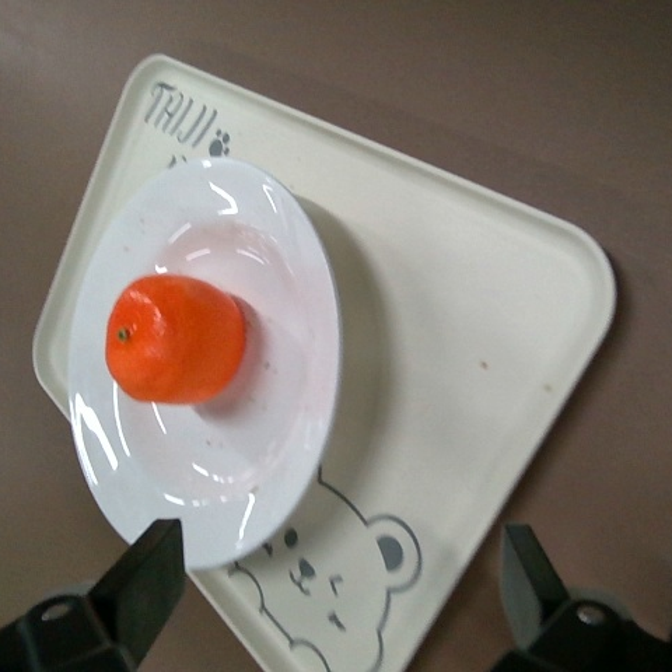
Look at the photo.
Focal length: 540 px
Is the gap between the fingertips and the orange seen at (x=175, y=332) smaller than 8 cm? No
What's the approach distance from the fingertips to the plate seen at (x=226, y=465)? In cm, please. About 14.1 cm along the axis.
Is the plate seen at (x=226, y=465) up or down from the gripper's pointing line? The gripper should go down.
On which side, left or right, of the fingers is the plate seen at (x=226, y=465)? Left for the plate seen at (x=226, y=465).
